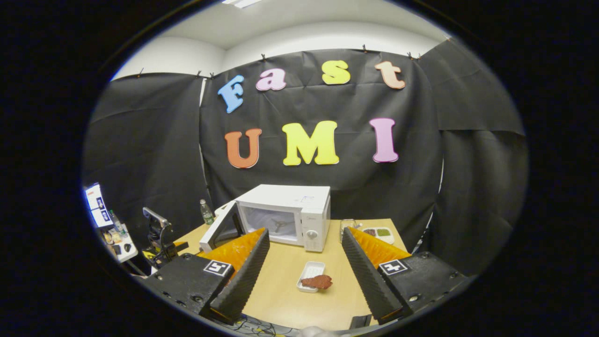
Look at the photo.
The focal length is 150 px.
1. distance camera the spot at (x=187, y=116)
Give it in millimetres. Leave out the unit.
872
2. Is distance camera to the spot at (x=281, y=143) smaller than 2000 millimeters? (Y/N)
Y
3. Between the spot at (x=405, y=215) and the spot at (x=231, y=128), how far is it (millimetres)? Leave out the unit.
1485
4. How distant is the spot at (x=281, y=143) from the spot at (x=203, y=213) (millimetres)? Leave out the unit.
701
